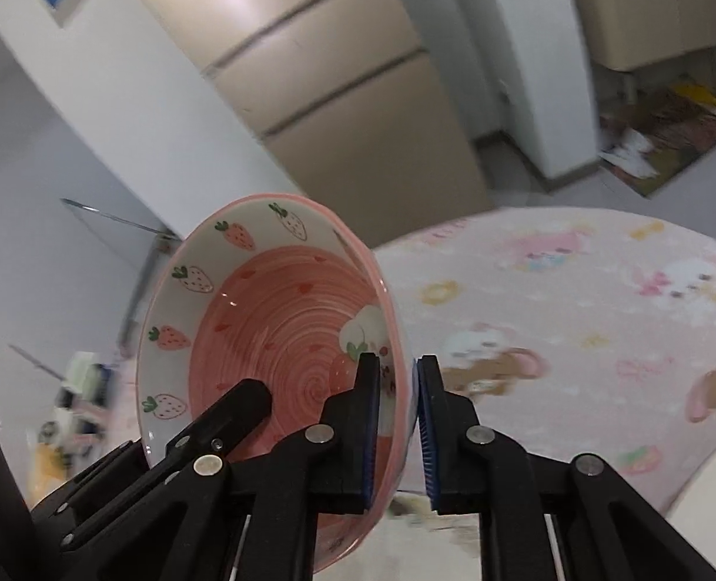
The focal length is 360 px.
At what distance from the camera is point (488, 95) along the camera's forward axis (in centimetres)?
132.8

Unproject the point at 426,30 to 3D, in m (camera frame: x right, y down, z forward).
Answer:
(0.242, -0.999, 1.106)

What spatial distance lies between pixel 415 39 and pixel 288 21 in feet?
1.03

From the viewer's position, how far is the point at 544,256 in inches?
11.10

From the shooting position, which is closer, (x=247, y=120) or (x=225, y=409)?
(x=225, y=409)

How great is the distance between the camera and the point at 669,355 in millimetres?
180

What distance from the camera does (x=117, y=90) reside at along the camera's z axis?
44.47 inches

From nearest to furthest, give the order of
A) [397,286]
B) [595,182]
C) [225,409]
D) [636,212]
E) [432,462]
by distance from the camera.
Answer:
[432,462] < [225,409] < [397,286] < [636,212] < [595,182]

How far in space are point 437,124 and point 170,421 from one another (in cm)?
97.8

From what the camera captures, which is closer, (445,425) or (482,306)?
(445,425)

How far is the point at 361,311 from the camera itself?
0.14m

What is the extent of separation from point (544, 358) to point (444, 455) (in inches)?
8.02

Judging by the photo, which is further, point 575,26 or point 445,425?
point 575,26

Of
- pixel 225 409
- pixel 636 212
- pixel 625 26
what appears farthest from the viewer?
pixel 636 212

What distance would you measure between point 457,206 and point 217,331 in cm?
110.1

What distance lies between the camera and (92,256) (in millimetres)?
2382

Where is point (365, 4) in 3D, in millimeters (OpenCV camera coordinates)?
(1, -663, 647)

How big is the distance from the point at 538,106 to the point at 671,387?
3.492 feet

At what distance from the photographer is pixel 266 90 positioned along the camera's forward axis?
31.71 inches

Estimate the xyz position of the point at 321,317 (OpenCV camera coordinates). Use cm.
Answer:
(-1.5, 1.1, 14.7)

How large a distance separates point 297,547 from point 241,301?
0.12m

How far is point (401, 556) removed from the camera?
0.20 m

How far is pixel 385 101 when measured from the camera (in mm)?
849
